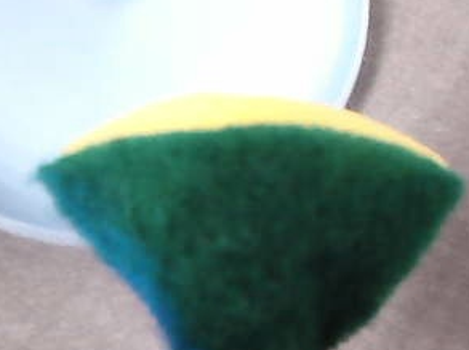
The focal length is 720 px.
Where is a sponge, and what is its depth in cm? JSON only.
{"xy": [264, 222], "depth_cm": 9.0}
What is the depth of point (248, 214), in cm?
9.0
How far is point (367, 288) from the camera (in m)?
0.100
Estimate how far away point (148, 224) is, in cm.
9.1
